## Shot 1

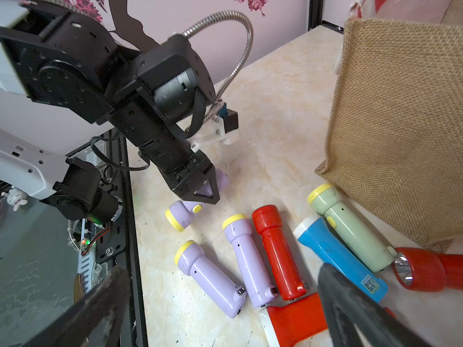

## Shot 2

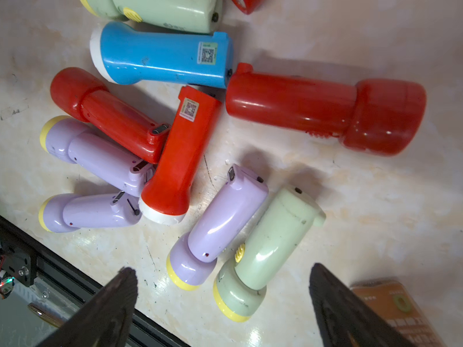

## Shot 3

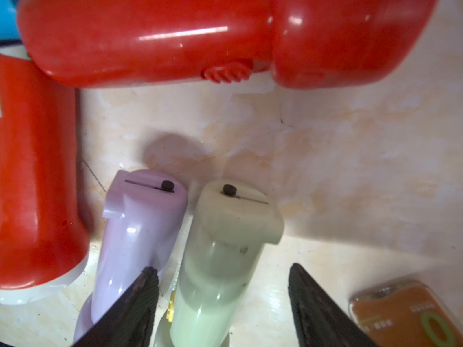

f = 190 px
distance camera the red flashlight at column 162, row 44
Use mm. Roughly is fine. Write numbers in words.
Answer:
Fifty-eight millimetres
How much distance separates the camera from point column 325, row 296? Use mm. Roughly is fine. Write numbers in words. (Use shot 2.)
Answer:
Eighty-eight millimetres
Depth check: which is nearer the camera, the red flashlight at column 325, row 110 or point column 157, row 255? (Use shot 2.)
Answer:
The red flashlight at column 325, row 110
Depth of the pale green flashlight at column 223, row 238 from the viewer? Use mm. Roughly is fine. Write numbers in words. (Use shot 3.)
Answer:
Eighty-one millimetres
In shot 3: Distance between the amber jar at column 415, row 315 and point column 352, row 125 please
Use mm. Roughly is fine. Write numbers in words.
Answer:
Ninety-one millimetres
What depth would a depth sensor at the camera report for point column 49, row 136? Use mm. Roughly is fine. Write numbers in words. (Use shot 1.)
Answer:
Five hundred seventy-three millimetres
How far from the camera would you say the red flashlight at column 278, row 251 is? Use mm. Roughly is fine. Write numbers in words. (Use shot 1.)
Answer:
Two hundred eighty-eight millimetres
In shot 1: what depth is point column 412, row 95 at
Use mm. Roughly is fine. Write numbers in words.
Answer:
One hundred eighty-two millimetres
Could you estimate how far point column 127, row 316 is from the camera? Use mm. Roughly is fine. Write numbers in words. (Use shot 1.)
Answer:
Three hundred twenty-seven millimetres
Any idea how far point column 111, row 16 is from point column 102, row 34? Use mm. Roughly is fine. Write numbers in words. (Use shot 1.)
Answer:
Three hundred seventy-eight millimetres
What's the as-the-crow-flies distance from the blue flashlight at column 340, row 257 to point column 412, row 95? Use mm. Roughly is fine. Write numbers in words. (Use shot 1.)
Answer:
One hundred ninety-three millimetres
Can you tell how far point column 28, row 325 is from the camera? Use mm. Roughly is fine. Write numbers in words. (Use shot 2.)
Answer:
Three hundred sixty-one millimetres
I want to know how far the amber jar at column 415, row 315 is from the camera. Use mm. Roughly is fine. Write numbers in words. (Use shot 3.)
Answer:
One hundred millimetres
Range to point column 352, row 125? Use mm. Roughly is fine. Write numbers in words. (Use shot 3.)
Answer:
Ninety millimetres
